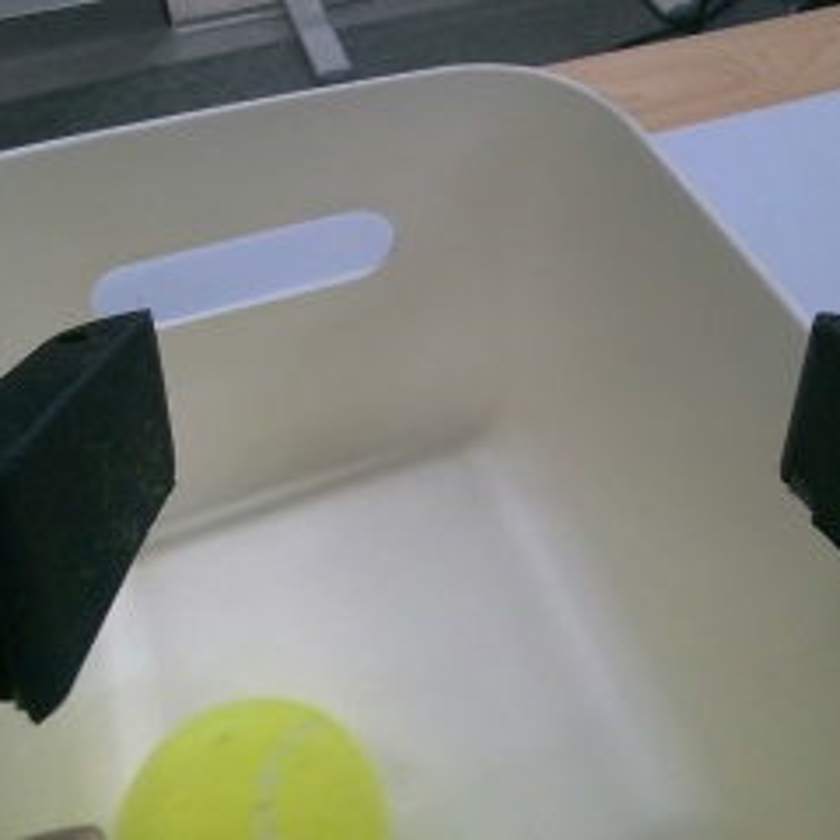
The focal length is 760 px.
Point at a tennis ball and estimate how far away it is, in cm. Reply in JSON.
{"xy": [257, 775], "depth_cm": 22.2}
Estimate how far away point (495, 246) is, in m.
0.229
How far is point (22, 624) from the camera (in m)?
0.069
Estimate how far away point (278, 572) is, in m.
0.266
